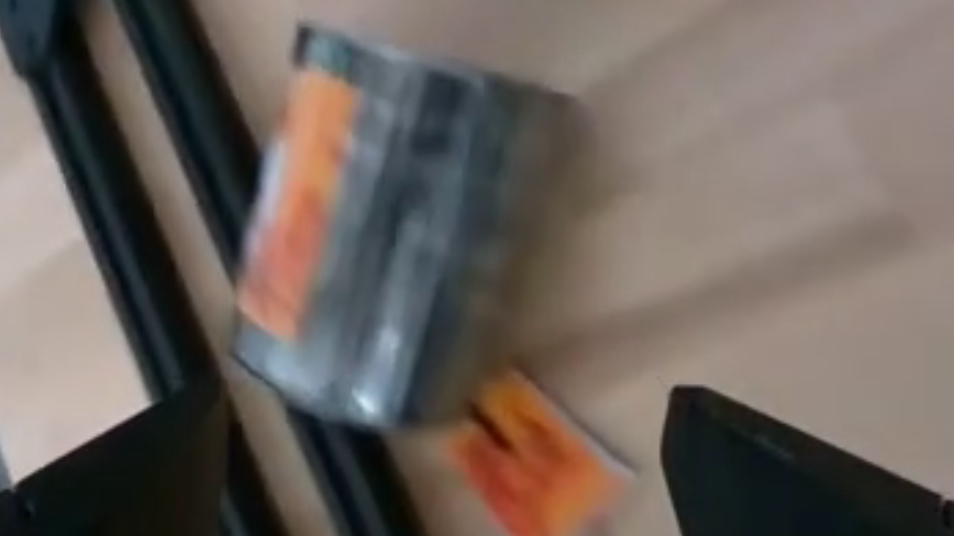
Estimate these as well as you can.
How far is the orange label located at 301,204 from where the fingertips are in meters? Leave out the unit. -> 0.112
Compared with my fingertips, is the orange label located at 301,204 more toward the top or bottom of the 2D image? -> top
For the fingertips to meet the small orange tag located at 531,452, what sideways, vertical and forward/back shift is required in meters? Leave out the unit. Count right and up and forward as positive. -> [0.042, -0.090, 0.140]
